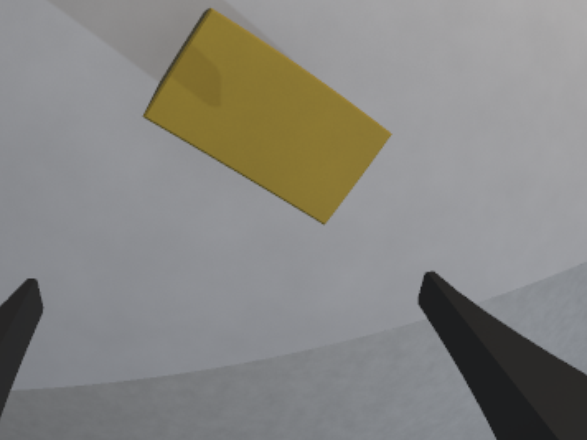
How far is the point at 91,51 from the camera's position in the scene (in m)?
0.177

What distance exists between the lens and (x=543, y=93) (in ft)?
0.772

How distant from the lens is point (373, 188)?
237 mm

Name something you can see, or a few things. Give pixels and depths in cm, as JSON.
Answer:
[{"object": "box", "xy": [264, 117], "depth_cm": 13.4}]

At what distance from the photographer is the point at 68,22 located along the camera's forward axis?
168 mm

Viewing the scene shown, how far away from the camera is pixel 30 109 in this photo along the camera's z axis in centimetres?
18.1

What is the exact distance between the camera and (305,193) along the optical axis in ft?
0.487

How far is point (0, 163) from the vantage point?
7.39 inches

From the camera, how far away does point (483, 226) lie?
0.871 feet
